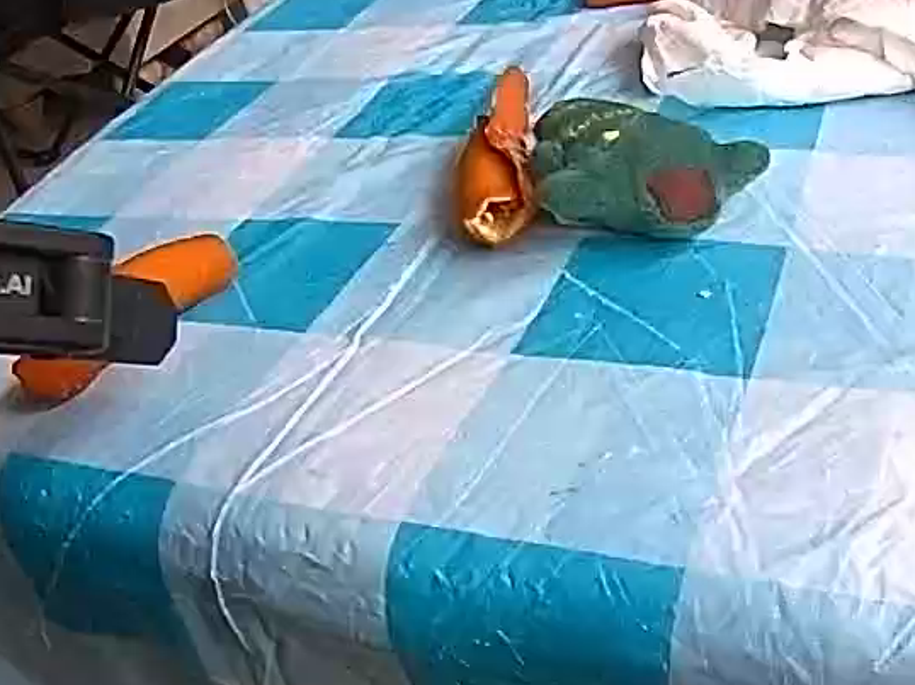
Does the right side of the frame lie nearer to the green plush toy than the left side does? yes
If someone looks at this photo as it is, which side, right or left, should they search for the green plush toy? right
